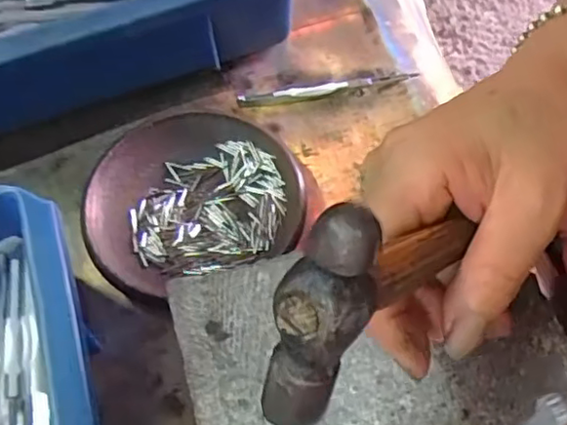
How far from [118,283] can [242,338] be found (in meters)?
0.09

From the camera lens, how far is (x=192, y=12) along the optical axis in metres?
0.33

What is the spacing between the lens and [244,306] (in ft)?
0.87

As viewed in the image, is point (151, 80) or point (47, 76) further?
point (151, 80)

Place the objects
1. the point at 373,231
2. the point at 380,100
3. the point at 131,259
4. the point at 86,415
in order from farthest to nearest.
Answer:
1. the point at 380,100
2. the point at 131,259
3. the point at 86,415
4. the point at 373,231

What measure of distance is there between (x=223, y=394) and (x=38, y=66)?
0.20 meters

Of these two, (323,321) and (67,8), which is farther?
(67,8)

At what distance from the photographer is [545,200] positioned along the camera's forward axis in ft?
0.65

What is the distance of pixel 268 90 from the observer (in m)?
0.39

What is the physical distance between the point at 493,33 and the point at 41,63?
0.94 metres

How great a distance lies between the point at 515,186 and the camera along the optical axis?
19.9 cm

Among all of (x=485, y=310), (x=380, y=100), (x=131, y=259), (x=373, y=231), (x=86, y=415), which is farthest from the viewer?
(x=380, y=100)

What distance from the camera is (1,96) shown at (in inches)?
13.53

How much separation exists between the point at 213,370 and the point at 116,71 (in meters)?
0.19

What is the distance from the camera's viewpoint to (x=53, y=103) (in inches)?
14.56

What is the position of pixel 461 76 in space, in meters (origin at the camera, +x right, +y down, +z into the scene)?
(0.305, -0.234, 1.062)

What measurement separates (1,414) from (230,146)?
0.18 metres

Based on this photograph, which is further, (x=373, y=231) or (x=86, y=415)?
(x=86, y=415)

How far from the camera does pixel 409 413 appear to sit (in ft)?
0.79

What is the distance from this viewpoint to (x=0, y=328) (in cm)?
27.4

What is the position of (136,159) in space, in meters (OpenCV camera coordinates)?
(-0.081, -0.029, 0.358)

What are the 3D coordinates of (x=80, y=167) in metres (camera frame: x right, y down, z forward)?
(-0.116, -0.026, 0.375)

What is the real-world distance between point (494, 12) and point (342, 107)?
862mm
